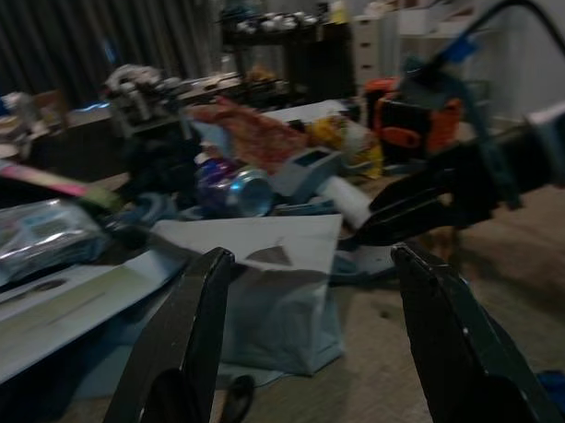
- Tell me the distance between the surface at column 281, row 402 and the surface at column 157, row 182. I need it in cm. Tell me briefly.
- They're about 33.0 cm apart.
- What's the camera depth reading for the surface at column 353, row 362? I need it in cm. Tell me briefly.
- Somewhere near 24.9 cm.
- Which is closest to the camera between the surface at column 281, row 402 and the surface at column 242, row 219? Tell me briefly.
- Closer: the surface at column 281, row 402
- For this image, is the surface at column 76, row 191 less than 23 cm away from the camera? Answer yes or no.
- No
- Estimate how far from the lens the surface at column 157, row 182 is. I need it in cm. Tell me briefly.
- It's roughly 47.5 cm from the lens.
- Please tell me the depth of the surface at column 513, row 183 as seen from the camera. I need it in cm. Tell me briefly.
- I'd estimate 26.2 cm.
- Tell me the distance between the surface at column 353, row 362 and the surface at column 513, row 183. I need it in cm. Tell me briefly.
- Just about 16.8 cm.
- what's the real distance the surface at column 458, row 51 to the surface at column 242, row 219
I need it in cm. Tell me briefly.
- I'd say 23.0 cm.
